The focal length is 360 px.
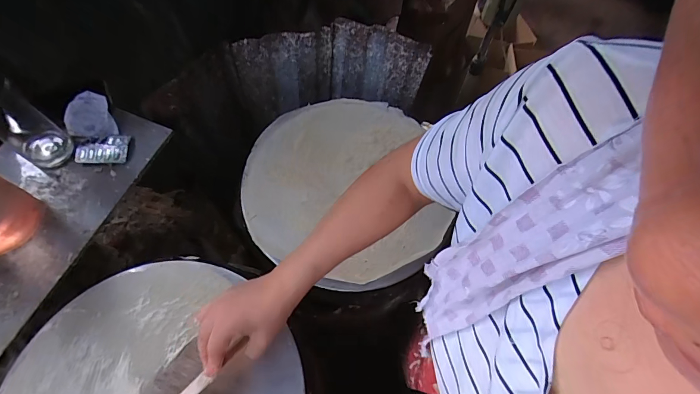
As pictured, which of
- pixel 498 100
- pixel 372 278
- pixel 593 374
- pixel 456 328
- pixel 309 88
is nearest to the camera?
pixel 593 374

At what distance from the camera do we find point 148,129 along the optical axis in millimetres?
624

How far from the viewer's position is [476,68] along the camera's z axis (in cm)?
122.7

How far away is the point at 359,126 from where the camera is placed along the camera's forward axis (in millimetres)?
702

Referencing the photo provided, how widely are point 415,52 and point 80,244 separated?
0.678 metres

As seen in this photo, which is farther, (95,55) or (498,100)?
(95,55)

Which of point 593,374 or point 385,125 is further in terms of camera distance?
point 385,125

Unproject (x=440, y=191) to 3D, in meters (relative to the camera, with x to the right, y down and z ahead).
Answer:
(0.085, -0.005, 0.343)

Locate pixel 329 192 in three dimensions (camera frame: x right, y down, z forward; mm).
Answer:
(-35, -8, 619)

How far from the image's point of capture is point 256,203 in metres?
0.611

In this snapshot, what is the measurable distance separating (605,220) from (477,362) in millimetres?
152

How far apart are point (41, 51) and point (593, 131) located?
113.6 centimetres

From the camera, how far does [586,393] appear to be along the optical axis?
203mm

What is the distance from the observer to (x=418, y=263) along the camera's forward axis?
1.866ft

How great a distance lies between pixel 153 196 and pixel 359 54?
21.63 inches

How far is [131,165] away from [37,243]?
0.169 m

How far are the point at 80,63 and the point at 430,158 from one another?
979 millimetres

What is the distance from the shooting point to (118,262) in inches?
27.66

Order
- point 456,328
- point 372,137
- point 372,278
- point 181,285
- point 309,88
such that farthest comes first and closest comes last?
point 309,88 → point 372,137 → point 372,278 → point 181,285 → point 456,328

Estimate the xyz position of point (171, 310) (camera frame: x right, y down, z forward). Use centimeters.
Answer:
(-24.0, 15.3, 48.9)

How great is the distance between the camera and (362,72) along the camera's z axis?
0.829 metres

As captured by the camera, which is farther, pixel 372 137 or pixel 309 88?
pixel 309 88

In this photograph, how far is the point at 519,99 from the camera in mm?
238
